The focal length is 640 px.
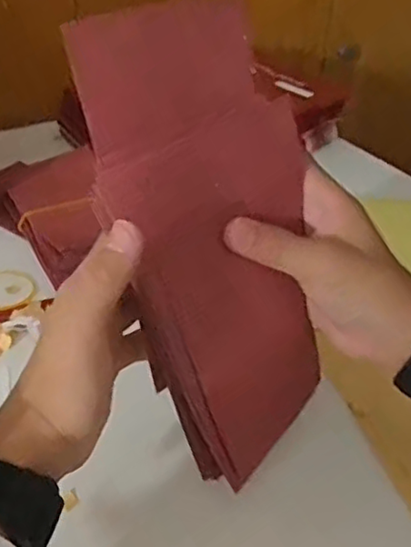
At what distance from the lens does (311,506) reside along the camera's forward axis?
14.27 inches

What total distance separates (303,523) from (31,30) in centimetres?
63.6

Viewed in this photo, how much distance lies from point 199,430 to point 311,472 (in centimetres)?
8.3

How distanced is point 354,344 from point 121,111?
163 mm

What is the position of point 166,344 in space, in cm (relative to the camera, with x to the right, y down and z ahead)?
(-1.9, 3.5, 31.2)

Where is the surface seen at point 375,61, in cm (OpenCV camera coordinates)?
(35.5, -44.5, 143.9)

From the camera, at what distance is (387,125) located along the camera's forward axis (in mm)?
1499

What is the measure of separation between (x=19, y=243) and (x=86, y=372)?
338mm

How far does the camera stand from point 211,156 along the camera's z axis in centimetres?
29.9

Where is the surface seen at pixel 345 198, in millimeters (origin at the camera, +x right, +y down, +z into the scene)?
(70, -37, 340)

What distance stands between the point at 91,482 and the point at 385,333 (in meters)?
0.183

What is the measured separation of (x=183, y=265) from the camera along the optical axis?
308 mm

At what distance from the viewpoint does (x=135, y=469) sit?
1.202 feet

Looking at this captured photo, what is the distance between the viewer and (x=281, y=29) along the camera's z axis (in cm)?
95.6

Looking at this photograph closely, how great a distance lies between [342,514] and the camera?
1.184 ft

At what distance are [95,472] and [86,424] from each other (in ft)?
0.416

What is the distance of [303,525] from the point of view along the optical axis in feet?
1.170

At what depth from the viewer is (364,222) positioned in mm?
334
